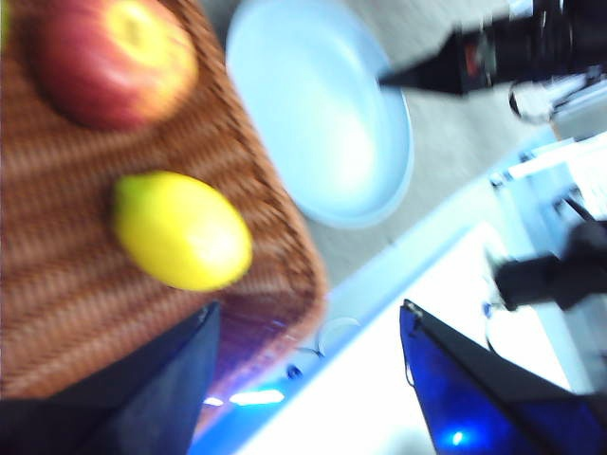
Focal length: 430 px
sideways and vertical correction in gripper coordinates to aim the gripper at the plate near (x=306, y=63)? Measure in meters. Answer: 0.004 meters left and 0.074 meters up
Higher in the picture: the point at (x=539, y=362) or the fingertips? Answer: the fingertips
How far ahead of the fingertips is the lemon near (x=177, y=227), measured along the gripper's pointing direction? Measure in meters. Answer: 0.092 meters
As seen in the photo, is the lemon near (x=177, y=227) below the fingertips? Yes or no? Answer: no
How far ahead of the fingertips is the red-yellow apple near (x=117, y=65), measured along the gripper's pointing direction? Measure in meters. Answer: 0.103 meters
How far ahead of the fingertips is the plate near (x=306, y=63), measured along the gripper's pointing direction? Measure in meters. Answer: 0.320 meters
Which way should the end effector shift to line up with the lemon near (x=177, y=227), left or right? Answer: left
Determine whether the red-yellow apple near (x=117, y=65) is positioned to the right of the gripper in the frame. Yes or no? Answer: no
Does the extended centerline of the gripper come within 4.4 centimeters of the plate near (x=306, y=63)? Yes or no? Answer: no
